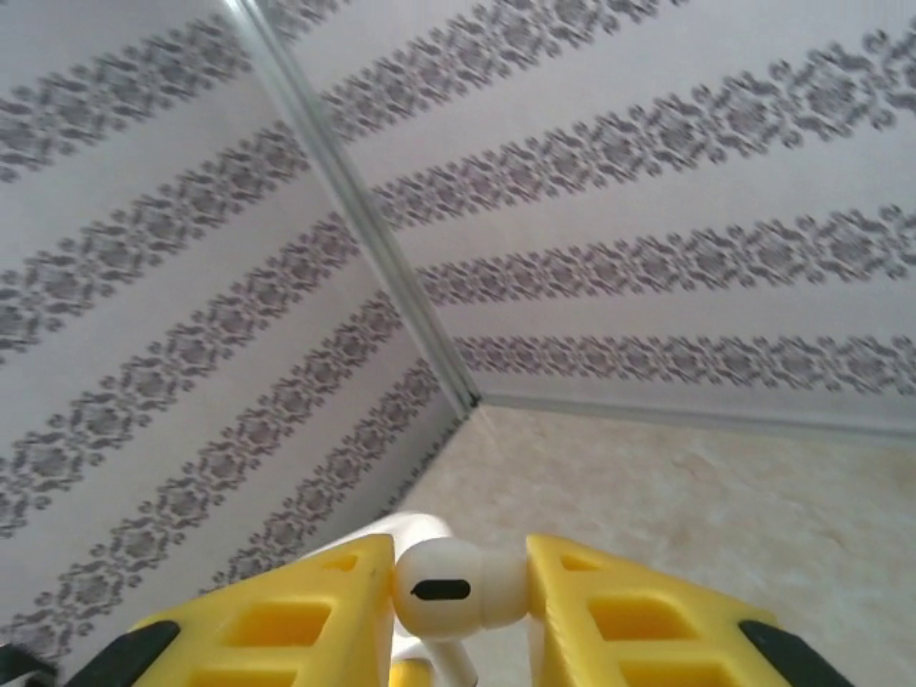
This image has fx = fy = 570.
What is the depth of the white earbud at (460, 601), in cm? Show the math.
True size ≈ 1.4 cm
Opposite edges: (460, 540), (460, 637)
Apparent size = 637 − 540 = 97 px
Distance = focal length × true size / apparent size = 570 × 1.4 / 97 = 8.2 cm
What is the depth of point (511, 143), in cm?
61.9
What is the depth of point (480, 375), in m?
0.937
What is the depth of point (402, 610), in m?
0.086
